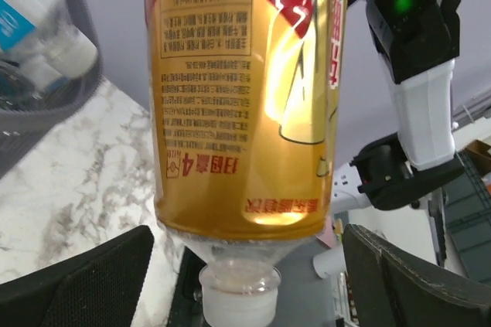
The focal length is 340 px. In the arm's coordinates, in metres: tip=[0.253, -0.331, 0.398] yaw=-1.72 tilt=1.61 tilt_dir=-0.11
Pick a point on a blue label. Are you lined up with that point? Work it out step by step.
Blue label: at (12, 26)
Going straight down, the gripper lands: below the image
Gap right in the image ≈ -0.123 m
Gap up in the image ≈ 0.093 m
Image right, in the arm's axes = (cos(yaw), sin(yaw)) = (cos(-1.72), sin(-1.72)) = (-0.149, -0.989)
Image up, in the arm's axes = (-sin(yaw), cos(yaw)) = (0.989, -0.149)
Move = gap right · image right + gap up · image up = -0.123 · (-0.149, -0.989) + 0.093 · (0.989, -0.149) = (0.110, 0.108) m
New position = tip + move = (0.253, -0.331) + (0.110, 0.108) = (0.363, -0.223) m
Length of the move = √(0.110² + 0.108²) = 0.154 m
Lined up (within 0.02 m)? 0.154 ≥ 0.02, so no
